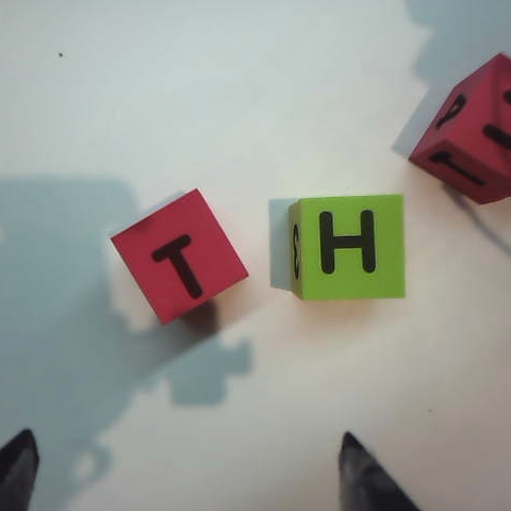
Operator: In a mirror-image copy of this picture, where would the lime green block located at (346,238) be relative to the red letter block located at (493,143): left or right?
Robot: right
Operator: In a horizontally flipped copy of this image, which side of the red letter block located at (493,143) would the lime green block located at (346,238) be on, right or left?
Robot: right
